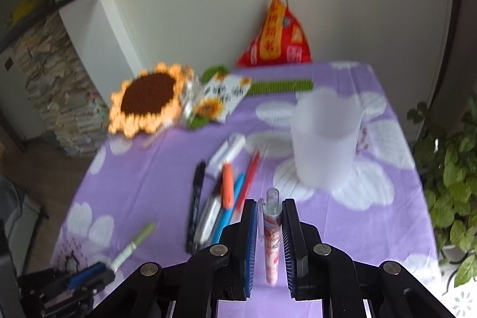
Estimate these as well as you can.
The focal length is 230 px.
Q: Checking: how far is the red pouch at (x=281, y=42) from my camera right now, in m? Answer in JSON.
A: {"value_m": 0.50}
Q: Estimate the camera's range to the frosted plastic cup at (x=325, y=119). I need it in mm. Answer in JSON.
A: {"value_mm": 249}
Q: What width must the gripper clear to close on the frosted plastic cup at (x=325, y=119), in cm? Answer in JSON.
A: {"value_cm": 7}
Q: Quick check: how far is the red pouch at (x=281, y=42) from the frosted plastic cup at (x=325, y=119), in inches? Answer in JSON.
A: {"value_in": 13}
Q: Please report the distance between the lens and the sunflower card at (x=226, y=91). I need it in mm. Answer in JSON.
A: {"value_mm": 403}
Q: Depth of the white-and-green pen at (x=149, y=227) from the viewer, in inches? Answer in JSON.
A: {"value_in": 11}
